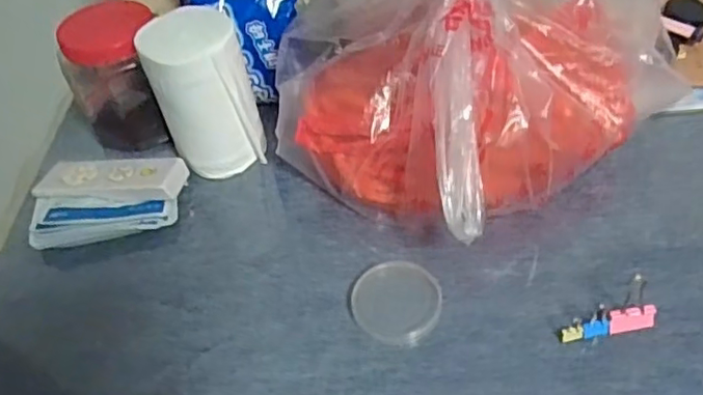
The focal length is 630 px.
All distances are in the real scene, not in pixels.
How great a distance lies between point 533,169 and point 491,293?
0.10 meters

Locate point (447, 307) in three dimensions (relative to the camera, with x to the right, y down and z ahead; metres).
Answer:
(0.073, 0.084, 0.476)

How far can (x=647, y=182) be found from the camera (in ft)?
1.79

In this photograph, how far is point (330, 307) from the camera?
0.49 meters

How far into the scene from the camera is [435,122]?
0.45 m

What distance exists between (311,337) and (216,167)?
0.21 meters

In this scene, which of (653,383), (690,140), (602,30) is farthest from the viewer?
(690,140)

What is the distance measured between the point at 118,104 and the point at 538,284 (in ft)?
1.45

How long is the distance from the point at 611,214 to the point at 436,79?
0.20 m

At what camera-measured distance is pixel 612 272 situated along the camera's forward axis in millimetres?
484

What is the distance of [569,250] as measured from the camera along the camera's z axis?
506 millimetres

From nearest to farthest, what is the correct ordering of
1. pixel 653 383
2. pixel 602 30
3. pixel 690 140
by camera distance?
pixel 653 383 < pixel 602 30 < pixel 690 140

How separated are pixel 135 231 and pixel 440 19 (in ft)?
1.04

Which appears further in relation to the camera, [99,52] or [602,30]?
[99,52]

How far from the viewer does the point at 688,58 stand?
63.7cm

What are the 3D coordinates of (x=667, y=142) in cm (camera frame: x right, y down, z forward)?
(29.6, -5.2, 58.2)

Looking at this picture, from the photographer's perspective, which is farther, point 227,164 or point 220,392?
point 227,164

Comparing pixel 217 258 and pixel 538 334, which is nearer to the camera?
pixel 538 334

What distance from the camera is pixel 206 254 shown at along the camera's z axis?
54.1 centimetres

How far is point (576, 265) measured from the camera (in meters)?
0.49

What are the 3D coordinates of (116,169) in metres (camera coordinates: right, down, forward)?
(-0.215, -0.026, 0.582)

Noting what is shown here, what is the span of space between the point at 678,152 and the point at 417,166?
262mm

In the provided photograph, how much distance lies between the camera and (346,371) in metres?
0.45
